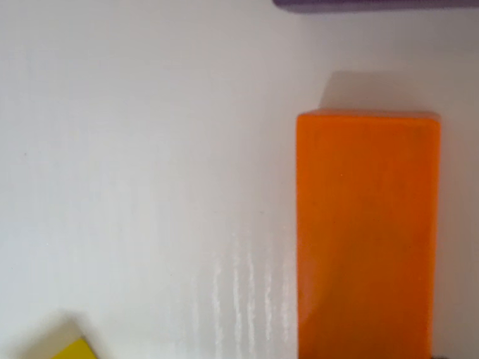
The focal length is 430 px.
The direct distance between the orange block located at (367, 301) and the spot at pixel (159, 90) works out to 6.7 centimeters.
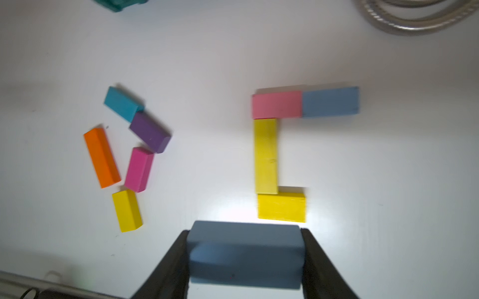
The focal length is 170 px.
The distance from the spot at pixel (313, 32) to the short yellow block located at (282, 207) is 20.5 centimeters.
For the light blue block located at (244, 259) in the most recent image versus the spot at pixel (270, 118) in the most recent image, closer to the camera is the light blue block located at (244, 259) in the most recent image.
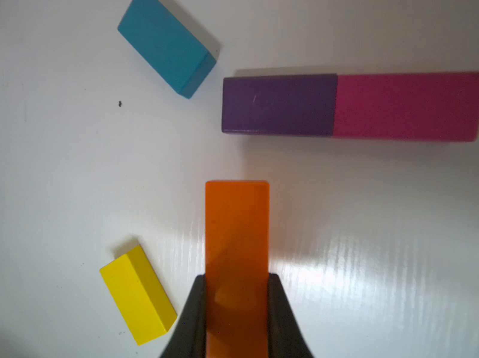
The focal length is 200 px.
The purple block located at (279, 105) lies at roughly 11.0 centimeters from the camera.
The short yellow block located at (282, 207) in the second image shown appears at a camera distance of 21.1 centimeters.
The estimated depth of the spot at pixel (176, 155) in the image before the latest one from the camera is 25.4 centimeters.
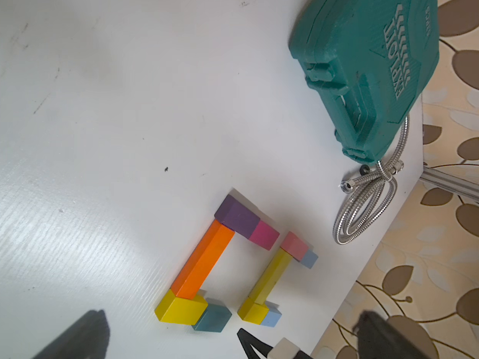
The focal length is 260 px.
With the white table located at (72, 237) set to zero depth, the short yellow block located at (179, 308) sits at 9.0 centimeters.
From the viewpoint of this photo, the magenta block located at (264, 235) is 33.8 centimeters away.
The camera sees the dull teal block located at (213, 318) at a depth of 33.6 centimeters.
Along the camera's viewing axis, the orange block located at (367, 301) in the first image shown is 8.2 centimeters out.
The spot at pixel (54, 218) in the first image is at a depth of 13.2 centimeters.
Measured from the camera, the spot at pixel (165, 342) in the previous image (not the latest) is 15.7 centimeters away.
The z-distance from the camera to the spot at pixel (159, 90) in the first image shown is 11.0 centimeters.
